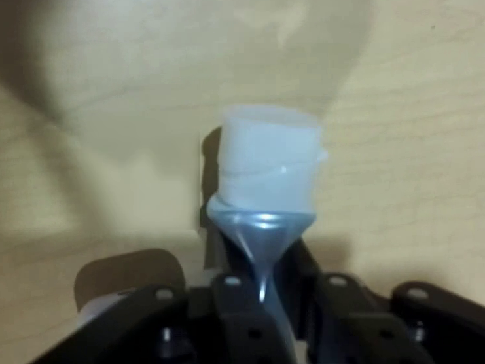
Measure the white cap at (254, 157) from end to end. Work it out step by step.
Actual span ≈ 3.3 cm
Edges: (218, 155), (320, 161)
Span in pixels = √((320 - 218)² + (161 - 155)²) = 102 px
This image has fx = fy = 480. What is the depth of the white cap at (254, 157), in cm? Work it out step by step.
Distance = focal length × actual span / span in pixels = 480 × 3.3 / 102 = 15.5 cm
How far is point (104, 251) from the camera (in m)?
0.18
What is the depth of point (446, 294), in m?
0.12
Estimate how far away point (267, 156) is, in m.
0.15
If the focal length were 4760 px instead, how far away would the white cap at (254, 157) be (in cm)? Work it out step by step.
Distance = focal length × actual span / span in pixels = 4760 × 3.3 / 102 = 154.0 cm
